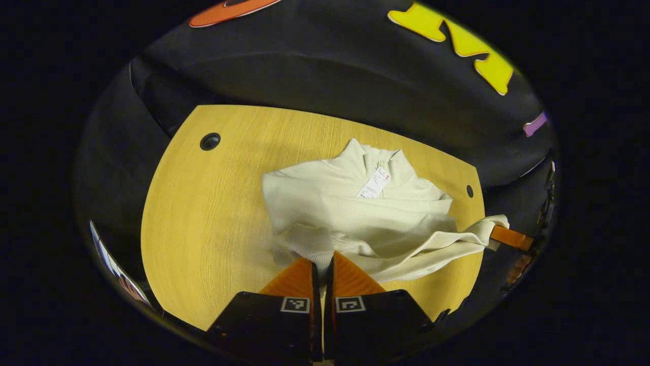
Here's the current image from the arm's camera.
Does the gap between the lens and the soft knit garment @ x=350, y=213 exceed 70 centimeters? No.
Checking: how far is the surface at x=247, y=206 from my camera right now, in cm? The surface at x=247, y=206 sits about 28.6 centimeters away.
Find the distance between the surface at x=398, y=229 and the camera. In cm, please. Close to 29.7 centimeters.
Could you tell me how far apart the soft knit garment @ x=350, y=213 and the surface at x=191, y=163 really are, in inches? About 15.2 inches apart.
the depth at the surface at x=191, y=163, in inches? Looks like 11.4 inches.
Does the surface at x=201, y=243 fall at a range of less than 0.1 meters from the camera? No.
